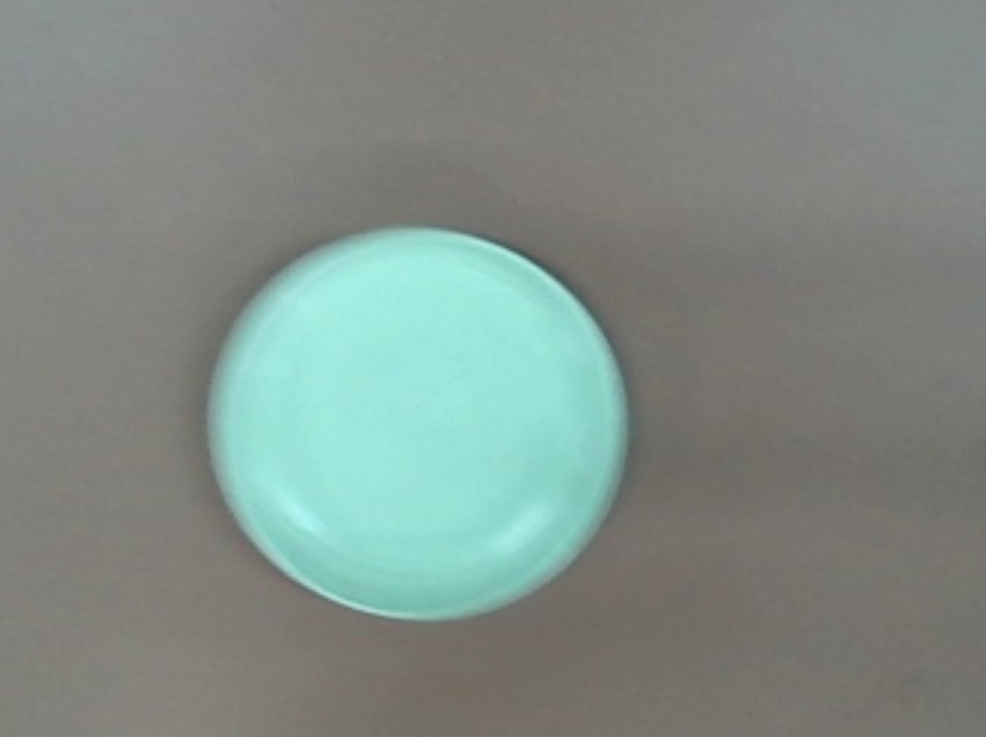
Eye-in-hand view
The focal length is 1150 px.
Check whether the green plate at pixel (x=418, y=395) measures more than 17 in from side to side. no
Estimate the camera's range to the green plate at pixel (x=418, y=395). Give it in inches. 23 in
